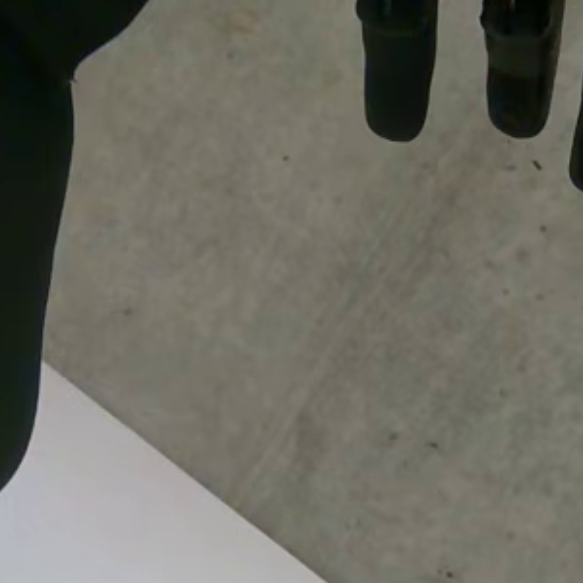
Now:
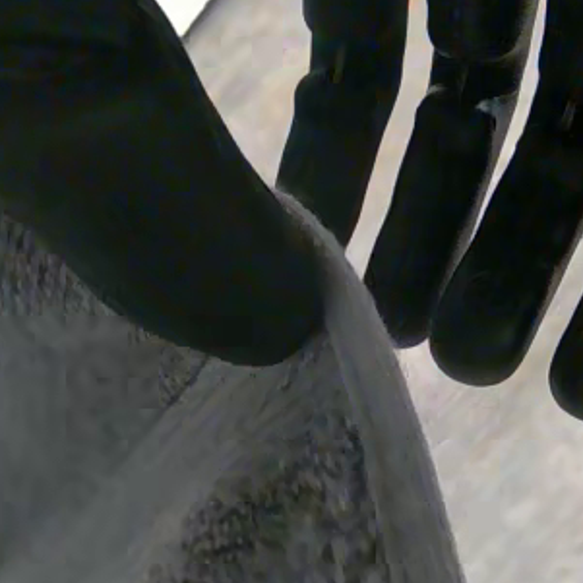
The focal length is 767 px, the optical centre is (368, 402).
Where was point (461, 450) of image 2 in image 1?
[389, 295]
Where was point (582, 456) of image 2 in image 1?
[505, 278]
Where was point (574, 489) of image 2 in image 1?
[503, 311]
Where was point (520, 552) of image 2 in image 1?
[461, 382]
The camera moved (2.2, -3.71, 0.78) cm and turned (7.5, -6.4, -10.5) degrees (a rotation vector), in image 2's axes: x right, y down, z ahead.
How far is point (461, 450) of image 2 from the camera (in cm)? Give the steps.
Same point in image 1: (389, 295)
Lens distortion: small
With the camera's turn undone = (389, 295) rotated by (-7.5, 6.4, 10.5) degrees = (484, 409)
Shift in y = 409 − 450 = -41 px
Pixels from centre = 409 − 402 = 7 px
Depth = (focal length × move down − pixels from centre × move ahead) ÷ shift = (767 × (-3.71) − 7 × 0.78) ÷ (-41) = (-2845.57 − 5.46) ÷ (-41) = -2851.03 ÷ (-41) = 69.5 cm
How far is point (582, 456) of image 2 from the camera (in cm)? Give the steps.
Same point in image 1: (505, 278)
Lens distortion: small
With the camera's turn undone = (505, 278) rotated by (-7.5, 6.4, 10.5) degrees = (605, 412)
Shift in y = 412 − 456 = -44 px
Pixels from centre = 412 − 402 = 10 px
Depth = (focal length × move down − pixels from centre × move ahead) ÷ shift = (767 × (-3.71) − 10 × 0.78) ÷ (-44) = (-2845.57 − 7.8) ÷ (-44) = -2853.37 ÷ (-44) = 64.8 cm
